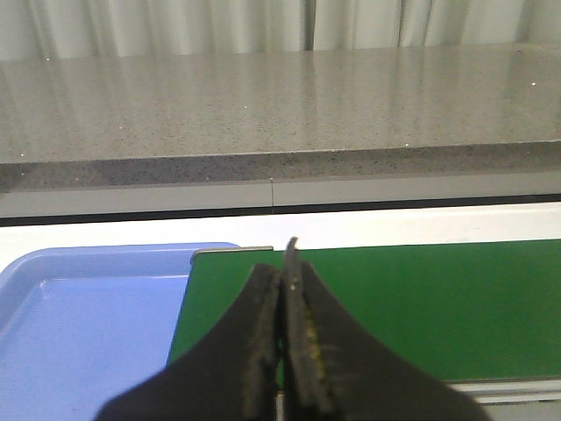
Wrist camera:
please estimate depth for the spot at (421,297)
Answer in m.
Answer:
approximately 0.356 m
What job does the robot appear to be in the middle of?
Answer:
Unclear, perhaps moving over a work area
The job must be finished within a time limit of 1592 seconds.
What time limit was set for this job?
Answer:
The time limit is 1592 seconds.
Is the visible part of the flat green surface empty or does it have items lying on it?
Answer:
The visible part of the green surface looks empty.
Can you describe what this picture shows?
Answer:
A dark, blurry gripper is in front of a flat green surface and a blue area, with a speckled grey surface behind them.
Find the depth of the spot at pixel (401,202). Answer in m.
Answer:
approximately 0.595 m
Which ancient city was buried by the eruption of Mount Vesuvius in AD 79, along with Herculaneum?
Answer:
Pompeii was buried by that eruption.
the spot at pixel (287,40) vs the spot at pixel (420,155), which is further away
Answer:
the spot at pixel (287,40)
